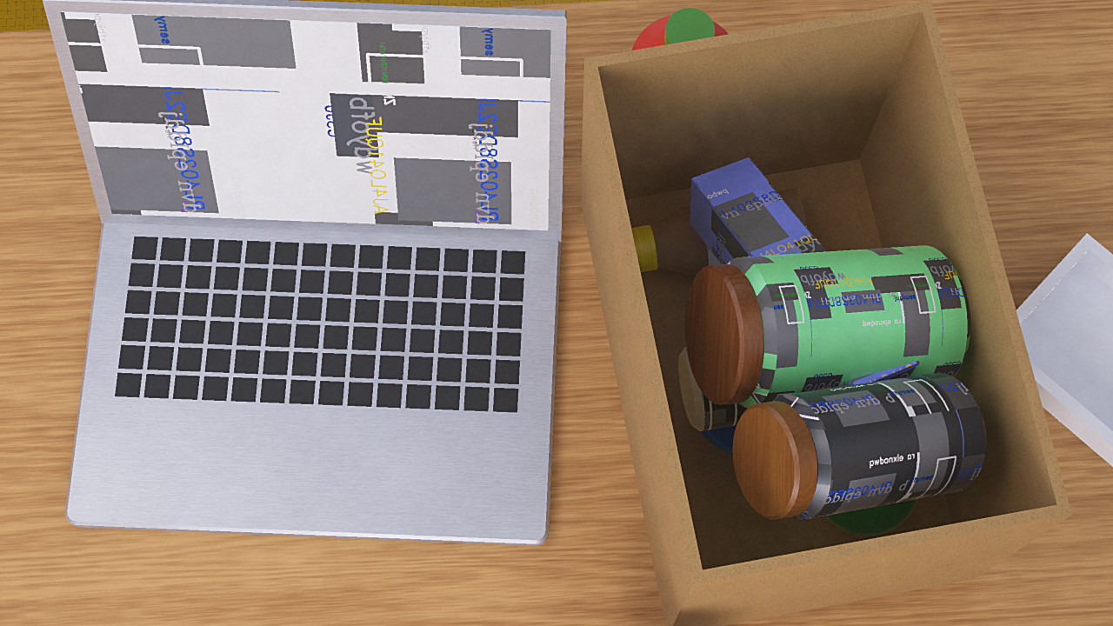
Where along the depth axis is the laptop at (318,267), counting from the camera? Roughly 115.3 cm.
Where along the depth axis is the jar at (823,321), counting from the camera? Roughly 94.6 cm.
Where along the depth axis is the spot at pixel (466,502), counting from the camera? Roughly 110.5 cm.
